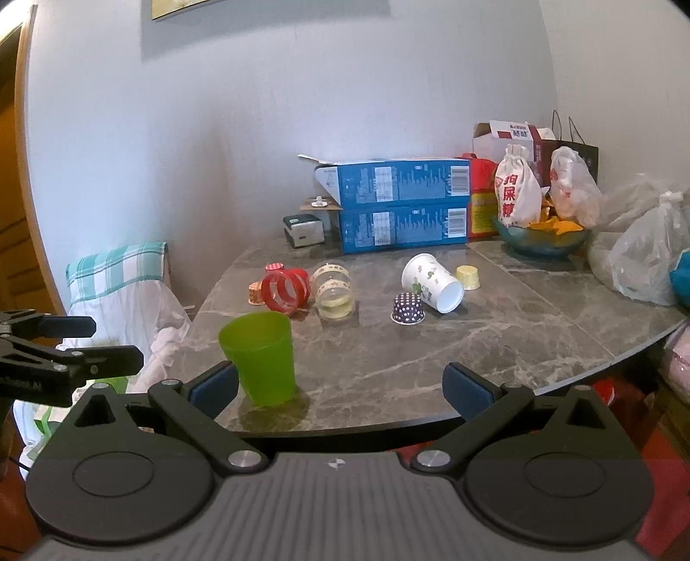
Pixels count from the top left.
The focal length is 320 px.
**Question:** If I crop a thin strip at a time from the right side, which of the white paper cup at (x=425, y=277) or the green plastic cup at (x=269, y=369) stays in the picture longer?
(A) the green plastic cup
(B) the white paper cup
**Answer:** A

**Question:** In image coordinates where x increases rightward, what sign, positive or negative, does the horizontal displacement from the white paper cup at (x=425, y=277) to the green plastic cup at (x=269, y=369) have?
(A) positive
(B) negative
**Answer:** B

